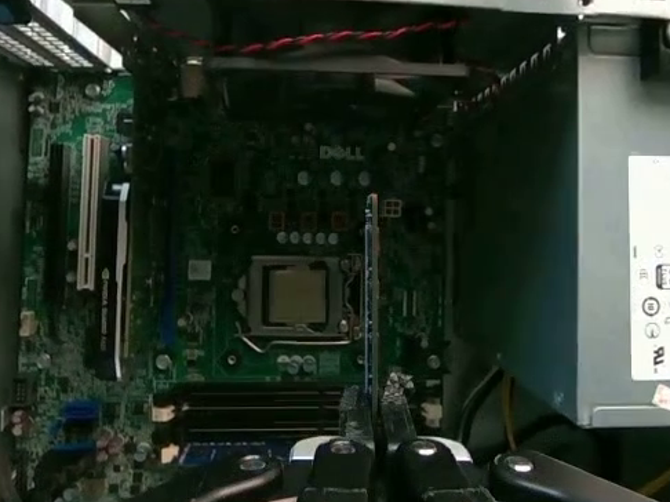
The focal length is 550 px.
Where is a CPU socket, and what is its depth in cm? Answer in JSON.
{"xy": [295, 291], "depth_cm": 31.5}
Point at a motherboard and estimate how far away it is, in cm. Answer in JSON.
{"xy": [195, 264], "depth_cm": 31.6}
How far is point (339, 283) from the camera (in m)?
0.316
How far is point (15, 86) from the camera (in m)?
0.304
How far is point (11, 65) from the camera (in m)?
0.295
